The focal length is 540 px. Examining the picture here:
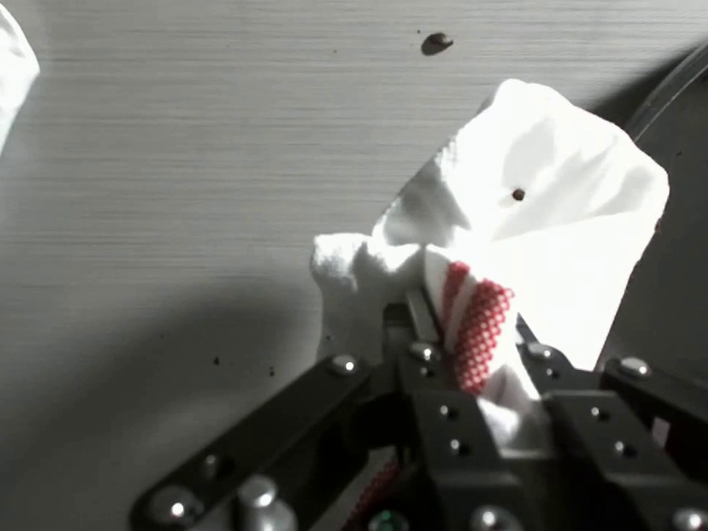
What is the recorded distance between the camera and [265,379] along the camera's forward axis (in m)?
0.377

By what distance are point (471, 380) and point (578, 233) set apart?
65 millimetres

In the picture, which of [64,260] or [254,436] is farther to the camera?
[64,260]

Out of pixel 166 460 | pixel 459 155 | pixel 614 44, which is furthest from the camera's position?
pixel 166 460

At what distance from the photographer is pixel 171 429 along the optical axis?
15.91 inches

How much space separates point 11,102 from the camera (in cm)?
27.8

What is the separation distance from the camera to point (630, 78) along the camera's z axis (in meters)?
0.268

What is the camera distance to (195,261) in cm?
32.9

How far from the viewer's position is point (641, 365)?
124 mm

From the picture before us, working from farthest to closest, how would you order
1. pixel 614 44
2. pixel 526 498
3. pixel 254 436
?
pixel 614 44
pixel 254 436
pixel 526 498

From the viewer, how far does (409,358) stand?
12.6cm

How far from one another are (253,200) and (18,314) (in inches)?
7.18

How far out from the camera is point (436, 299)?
0.474 ft

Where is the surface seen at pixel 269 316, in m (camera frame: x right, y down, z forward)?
(-0.055, 0.033, 0.350)

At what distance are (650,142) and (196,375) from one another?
31.3cm

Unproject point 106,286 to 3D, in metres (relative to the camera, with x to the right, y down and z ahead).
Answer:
(-0.156, 0.013, 0.340)

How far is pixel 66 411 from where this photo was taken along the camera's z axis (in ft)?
1.301

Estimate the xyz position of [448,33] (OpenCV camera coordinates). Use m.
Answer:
(0.045, -0.112, 0.261)

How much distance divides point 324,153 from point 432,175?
0.147 m

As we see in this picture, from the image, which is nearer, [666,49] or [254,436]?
[254,436]

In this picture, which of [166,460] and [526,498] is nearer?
[526,498]

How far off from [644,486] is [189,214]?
278 mm

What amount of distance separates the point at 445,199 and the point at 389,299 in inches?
1.30
